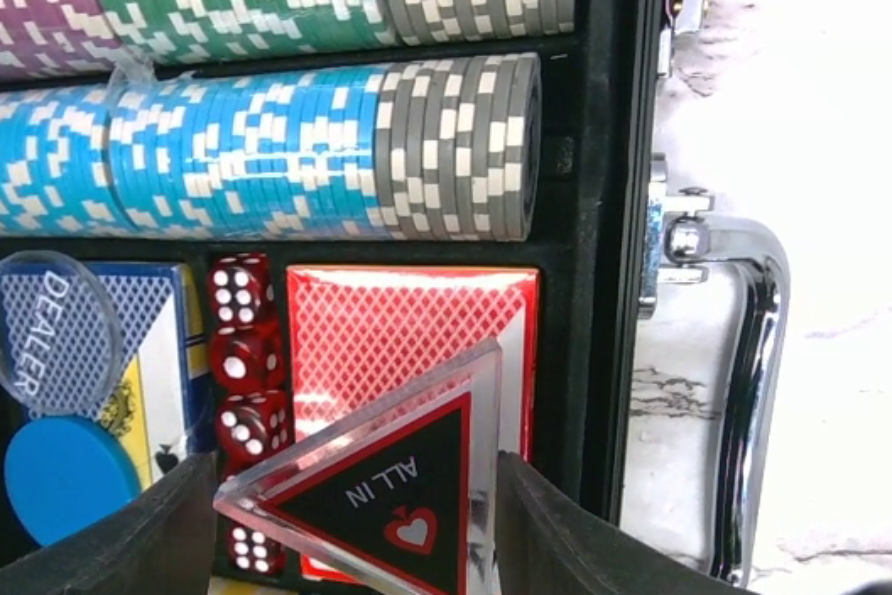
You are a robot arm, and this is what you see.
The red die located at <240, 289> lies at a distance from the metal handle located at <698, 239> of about 11 centimeters.
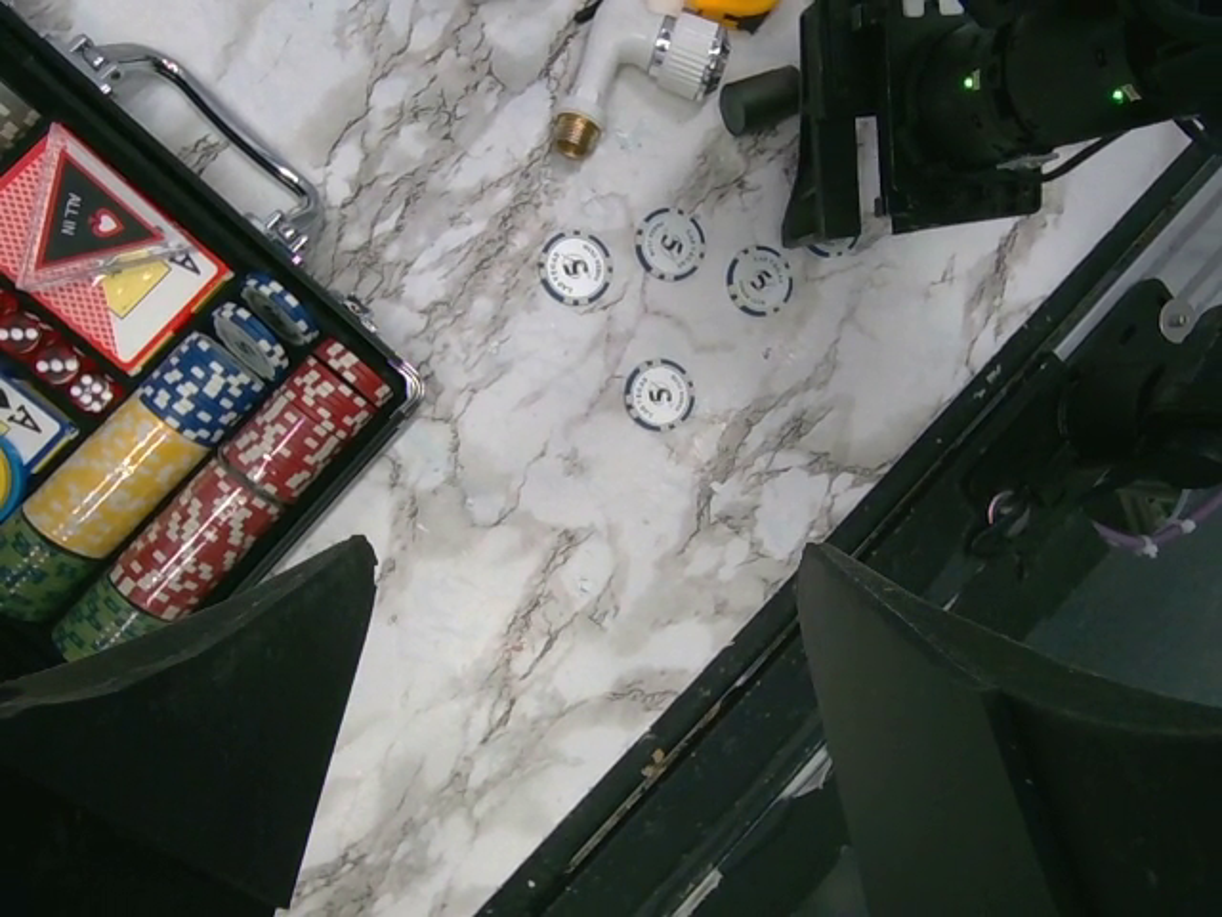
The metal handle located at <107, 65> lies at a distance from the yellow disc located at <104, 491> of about 19 centimeters.
